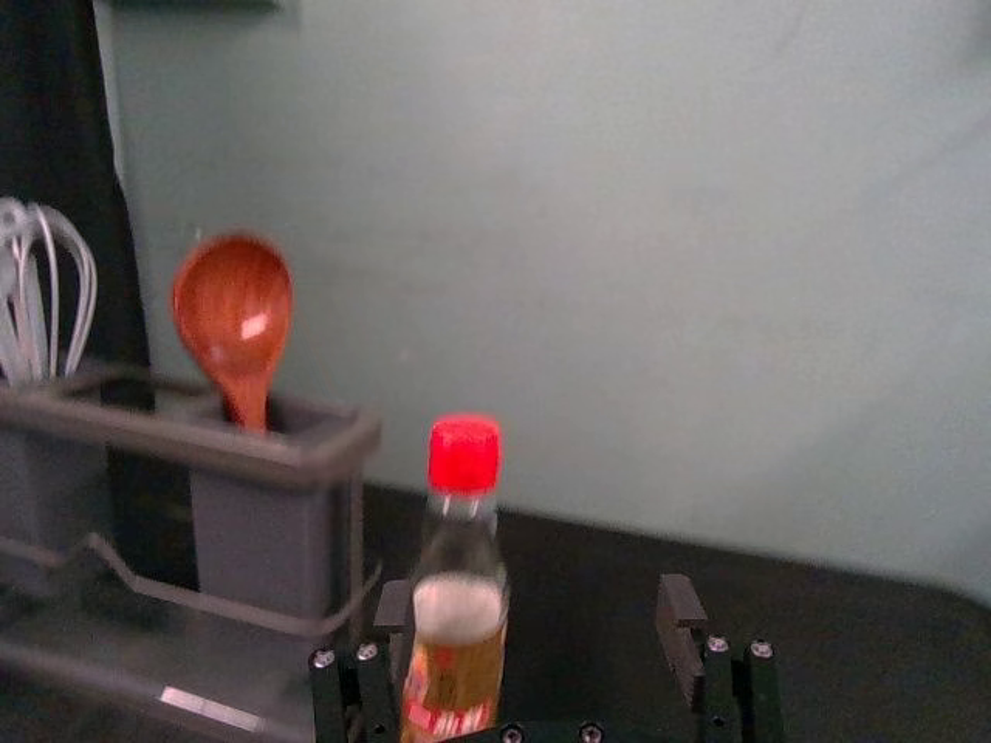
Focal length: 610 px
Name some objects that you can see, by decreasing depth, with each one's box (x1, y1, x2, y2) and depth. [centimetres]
1. brown wooden spoon: [172, 234, 293, 430]; 28.6 cm
2. bottle with red cap: [401, 415, 508, 743]; 26.2 cm
3. gray utensil holder: [0, 367, 381, 619]; 25.4 cm

